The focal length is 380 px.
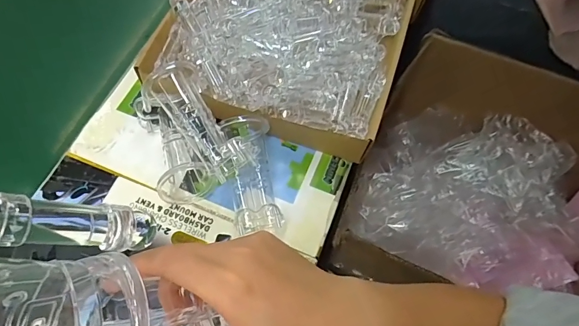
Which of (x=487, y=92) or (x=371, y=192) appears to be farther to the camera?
(x=487, y=92)

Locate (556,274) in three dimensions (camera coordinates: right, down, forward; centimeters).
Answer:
(45.4, 19.3, 70.2)

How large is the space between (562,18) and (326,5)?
519 millimetres

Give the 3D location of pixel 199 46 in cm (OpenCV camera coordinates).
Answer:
(-11.3, -14.4, 47.0)

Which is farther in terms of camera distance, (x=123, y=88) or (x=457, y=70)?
(x=457, y=70)

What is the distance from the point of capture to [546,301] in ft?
1.003

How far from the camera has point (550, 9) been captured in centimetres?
77.8

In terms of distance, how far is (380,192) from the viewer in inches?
24.57

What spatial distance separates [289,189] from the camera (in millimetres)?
462

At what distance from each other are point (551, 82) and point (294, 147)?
508mm

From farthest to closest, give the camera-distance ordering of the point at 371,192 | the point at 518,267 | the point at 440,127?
the point at 440,127
the point at 518,267
the point at 371,192

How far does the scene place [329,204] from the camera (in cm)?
46.0

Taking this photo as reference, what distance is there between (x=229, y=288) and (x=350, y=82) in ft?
1.108

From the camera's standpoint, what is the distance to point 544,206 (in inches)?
27.54

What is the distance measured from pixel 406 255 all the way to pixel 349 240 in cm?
13.2

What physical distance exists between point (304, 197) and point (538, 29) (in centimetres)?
65.3

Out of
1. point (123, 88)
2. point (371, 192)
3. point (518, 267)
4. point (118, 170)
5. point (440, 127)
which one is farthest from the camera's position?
point (440, 127)

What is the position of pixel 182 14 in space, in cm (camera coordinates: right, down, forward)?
(-14.3, -19.6, 49.8)

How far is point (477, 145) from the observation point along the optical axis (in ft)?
2.383

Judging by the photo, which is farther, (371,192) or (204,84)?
(371,192)

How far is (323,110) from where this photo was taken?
0.477 metres

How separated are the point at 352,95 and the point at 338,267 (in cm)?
28.1

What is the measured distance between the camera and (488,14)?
2.654ft
